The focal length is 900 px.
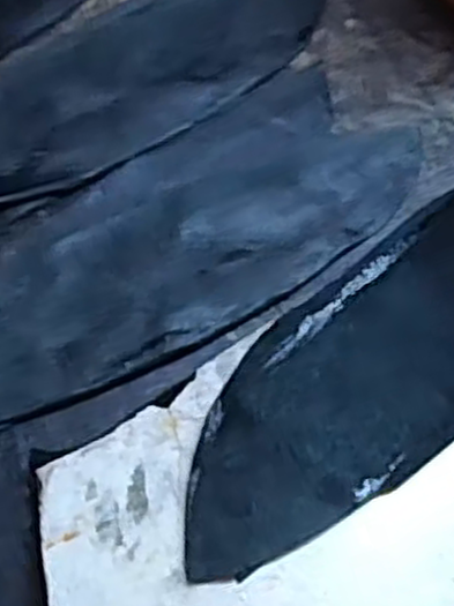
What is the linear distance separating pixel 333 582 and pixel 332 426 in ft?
0.172

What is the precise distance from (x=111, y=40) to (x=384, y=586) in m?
0.268

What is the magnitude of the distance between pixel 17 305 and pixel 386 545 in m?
0.162

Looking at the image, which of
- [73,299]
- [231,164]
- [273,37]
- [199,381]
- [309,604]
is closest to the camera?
[309,604]

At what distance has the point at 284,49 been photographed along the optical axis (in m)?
0.422

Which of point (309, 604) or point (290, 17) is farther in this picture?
point (290, 17)

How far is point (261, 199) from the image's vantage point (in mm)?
376

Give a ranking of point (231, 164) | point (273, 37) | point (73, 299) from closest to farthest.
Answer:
point (73, 299)
point (231, 164)
point (273, 37)

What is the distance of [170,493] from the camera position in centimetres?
29.2

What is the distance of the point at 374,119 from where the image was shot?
15.94 inches

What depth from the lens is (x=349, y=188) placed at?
1.251 ft

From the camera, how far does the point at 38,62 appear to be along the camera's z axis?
0.407 m

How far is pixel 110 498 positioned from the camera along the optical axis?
291 millimetres

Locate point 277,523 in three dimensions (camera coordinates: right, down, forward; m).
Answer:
(0.016, 0.070, 0.283)

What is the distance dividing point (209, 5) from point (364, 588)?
278 mm

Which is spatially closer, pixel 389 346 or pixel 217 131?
pixel 389 346

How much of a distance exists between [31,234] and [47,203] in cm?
1.8

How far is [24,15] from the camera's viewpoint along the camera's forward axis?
0.429 m

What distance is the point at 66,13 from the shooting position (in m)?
0.431

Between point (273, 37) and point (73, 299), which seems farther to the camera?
point (273, 37)

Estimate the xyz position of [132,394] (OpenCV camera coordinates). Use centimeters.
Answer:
(-3.5, 3.4, 33.4)

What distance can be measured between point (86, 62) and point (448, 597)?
27.2cm

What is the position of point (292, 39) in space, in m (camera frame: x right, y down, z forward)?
(0.030, -0.119, 0.425)
